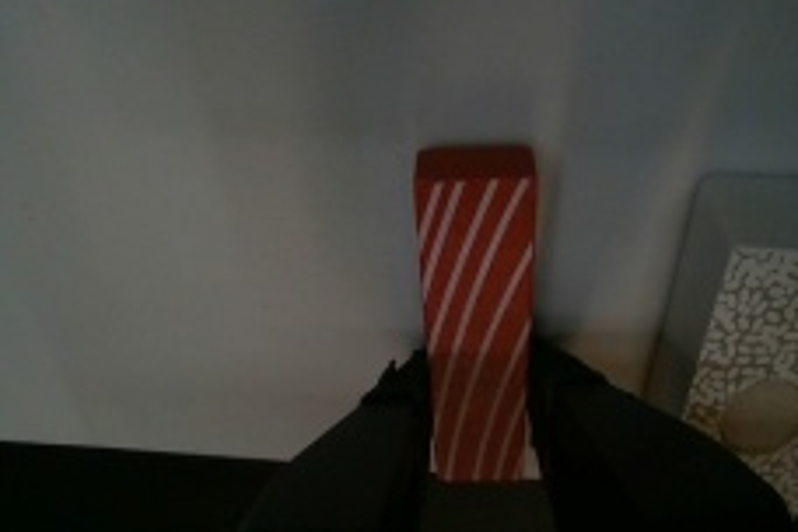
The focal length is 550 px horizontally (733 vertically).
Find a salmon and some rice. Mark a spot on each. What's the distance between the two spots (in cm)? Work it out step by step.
Salmon: pixel (481, 295), depth: about 12.1 cm
Rice: pixel (785, 341), depth: about 11.1 cm
Offset in the image plane: about 6.2 cm
Depth offset = 12.1 - 11.1 = 1.0 cm
Distance = sqrt(offset in the image plane^2 + depth offset^2) = sqrt(6.2^2 + 1.0^2) = 6.3 cm
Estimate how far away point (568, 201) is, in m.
0.122
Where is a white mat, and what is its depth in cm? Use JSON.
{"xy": [316, 68], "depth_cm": 11.4}
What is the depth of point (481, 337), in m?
0.125
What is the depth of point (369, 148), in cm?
12.1
